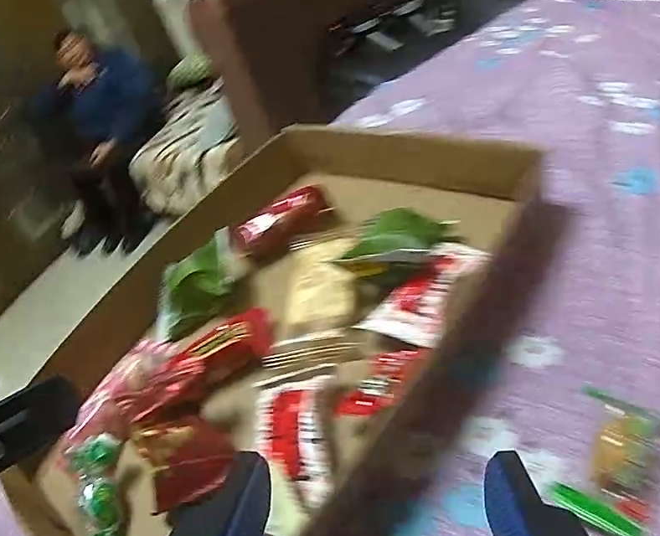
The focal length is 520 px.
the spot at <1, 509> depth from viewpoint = 24 centimetres
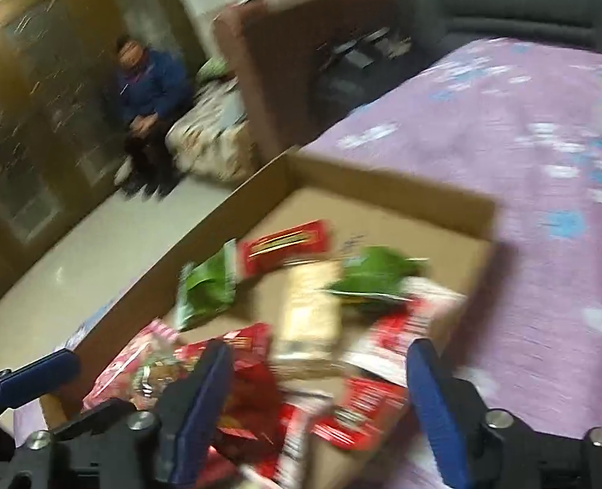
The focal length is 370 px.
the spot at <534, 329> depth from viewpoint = 18 centimetres
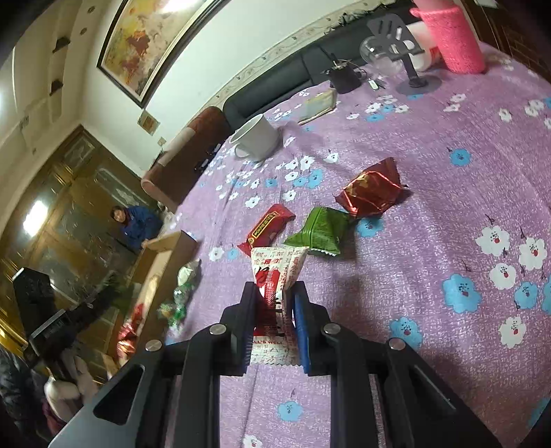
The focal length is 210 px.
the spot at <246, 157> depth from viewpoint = 38 centimetres
